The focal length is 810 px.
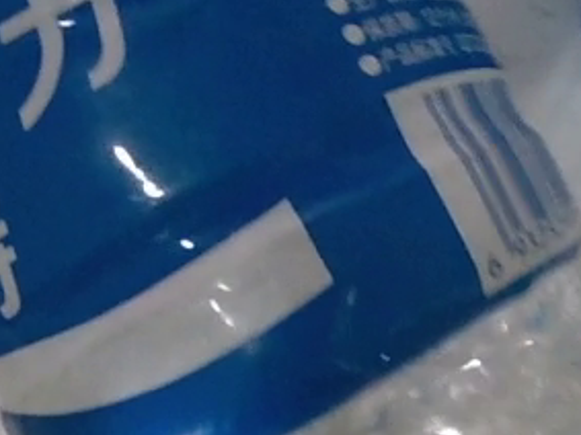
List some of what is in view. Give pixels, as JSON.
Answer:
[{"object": "clear blue-labelled bottle", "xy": [230, 148]}]

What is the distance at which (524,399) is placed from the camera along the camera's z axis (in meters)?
0.122

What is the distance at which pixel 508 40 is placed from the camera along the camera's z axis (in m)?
0.136

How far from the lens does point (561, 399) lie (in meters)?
0.122

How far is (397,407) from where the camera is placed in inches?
4.74
